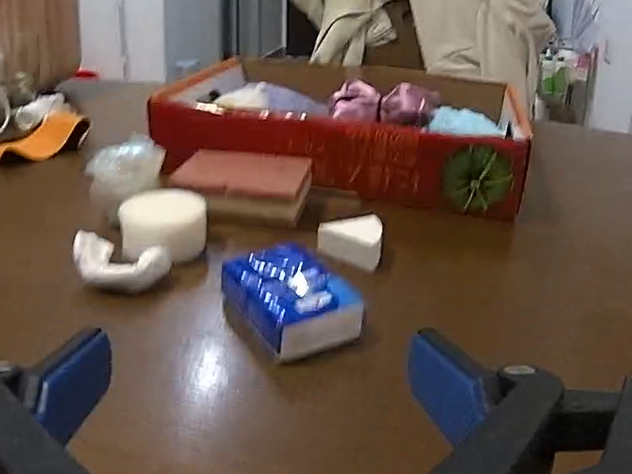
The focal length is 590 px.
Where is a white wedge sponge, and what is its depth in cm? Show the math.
Pixel: (350, 242)
Opposite edges: (348, 266), (352, 216)
Size in the image = √((352 - 348)² + (266 - 216)²) = 50 px
Real size ≈ 3.5 cm
Depth = focal length × real size / size in the image = 590 × 3.5 / 50 = 41.3 cm
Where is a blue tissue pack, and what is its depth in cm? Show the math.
Pixel: (292, 297)
Opposite edges: (239, 317), (348, 282)
Size in the image = √((348 - 239)² + (317 - 282)²) = 114 px
Real size ≈ 6.3 cm
Depth = focal length × real size / size in the image = 590 × 6.3 / 114 = 32.6 cm
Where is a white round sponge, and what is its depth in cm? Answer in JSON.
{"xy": [163, 222], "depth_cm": 37.9}
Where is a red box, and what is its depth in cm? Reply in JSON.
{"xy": [340, 158], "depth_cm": 47.4}
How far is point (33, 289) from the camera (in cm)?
35.8
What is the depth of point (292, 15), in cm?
494.3
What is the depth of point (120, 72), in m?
3.135
